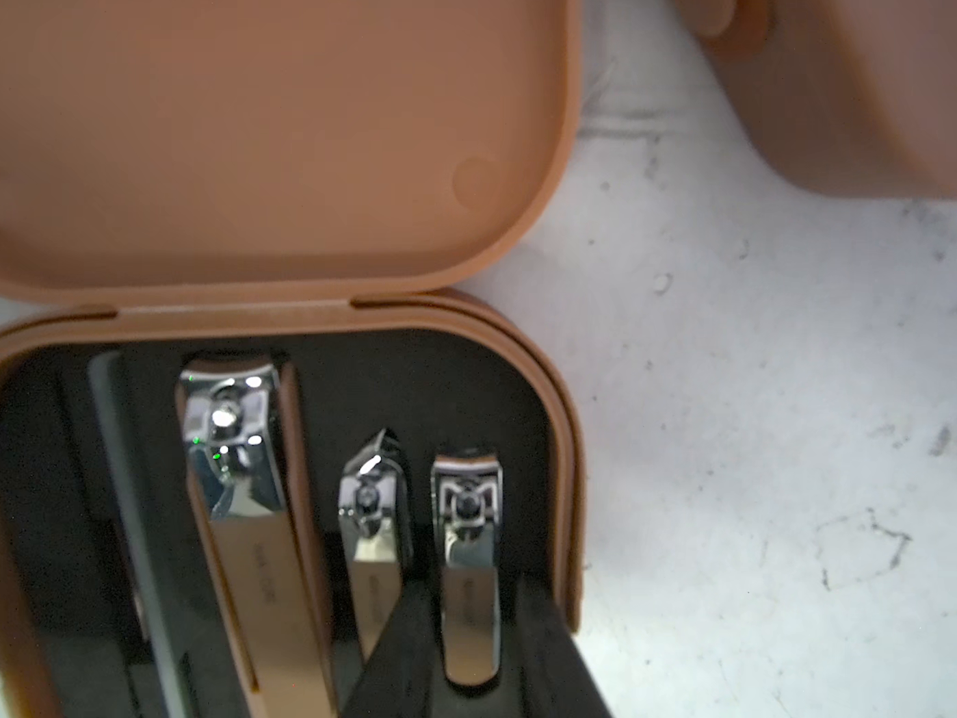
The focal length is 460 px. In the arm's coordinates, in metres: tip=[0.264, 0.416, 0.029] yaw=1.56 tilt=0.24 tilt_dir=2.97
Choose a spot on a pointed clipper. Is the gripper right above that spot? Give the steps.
Pointed clipper: at (373, 512)
Where the gripper would land: (473, 608)
Offset right in the picture ~ -0.018 m
Offset up in the picture ~ 0.024 m
Picture right, in the arm's axes = (cos(yaw), sin(yaw)) = (cos(1.56), sin(1.56)) = (0.011, 1.000)
Picture up, in the arm's axes = (-sin(yaw), cos(yaw)) = (-1.000, 0.011)
Move = offset right * picture right + offset up * picture up = -0.018 * (0.011, 1.000) + 0.024 * (-1.000, 0.011) = (-0.024, -0.018) m
Goal = tip + move = (0.264, 0.416) + (-0.024, -0.018) = (0.240, 0.398) m
Distance to move = sqrt((-0.024)**2 + (-0.018)**2) = 0.030 m
Lined up (within 0.02 m)? 0.030 >= 0.02, so no
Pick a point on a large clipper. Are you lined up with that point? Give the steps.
Large clipper: at (254, 546)
Where the gripper would land: (473, 608)
Offset right in the picture ~ -0.039 m
Offset up in the picture ~ 0.020 m
Picture right, in the arm's axes = (cos(yaw), sin(yaw)) = (cos(1.56), sin(1.56)) = (0.011, 1.000)
Picture up, in the arm's axes = (-sin(yaw), cos(yaw)) = (-1.000, 0.011)
Move = offset right * picture right + offset up * picture up = -0.039 * (0.011, 1.000) + 0.020 * (-1.000, 0.011) = (-0.020, -0.039) m
Goal = tip + move = (0.264, 0.416) + (-0.020, -0.039) = (0.244, 0.377) m
Distance to move = sqrt((-0.020)**2 + (-0.039)**2) = 0.044 m
Lined up (within 0.02 m)? 0.044 >= 0.02, so no
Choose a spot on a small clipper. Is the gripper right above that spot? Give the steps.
Small clipper: at (466, 512)
Where the gripper would land: (473, 608)
Offset right in the picture ~ -0.002 m
Offset up in the picture ~ 0.024 m
Picture right, in the arm's axes = (cos(yaw), sin(yaw)) = (cos(1.56), sin(1.56)) = (0.011, 1.000)
Picture up, in the arm's axes = (-sin(yaw), cos(yaw)) = (-1.000, 0.011)
Move = offset right * picture right + offset up * picture up = -0.002 * (0.011, 1.000) + 0.024 * (-1.000, 0.011) = (-0.024, -0.002) m
Goal = tip + move = (0.264, 0.416) + (-0.024, -0.002) = (0.240, 0.414) m
Distance to move = sqrt((-0.024)**2 + (-0.002)**2) = 0.024 m
Lined up (within 0.02 m)? 0.024 >= 0.02, so no
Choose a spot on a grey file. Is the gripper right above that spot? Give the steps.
Grey file: at (134, 512)
Where the gripper would land: (473, 608)
Offset right in the picture ~ -0.062 m
Offset up in the picture ~ 0.024 m
Picture right, in the arm's axes = (cos(yaw), sin(yaw)) = (cos(1.56), sin(1.56)) = (0.011, 1.000)
Picture up, in the arm's axes = (-sin(yaw), cos(yaw)) = (-1.000, 0.011)
Move = offset right * picture right + offset up * picture up = -0.062 * (0.011, 1.000) + 0.024 * (-1.000, 0.011) = (-0.025, -0.062) m
Goal = tip + move = (0.264, 0.416) + (-0.025, -0.062) = (0.239, 0.354) m
Distance to move = sqrt((-0.025)**2 + (-0.062)**2) = 0.067 m
Lined up (within 0.02 m)? 0.067 >= 0.02, so no
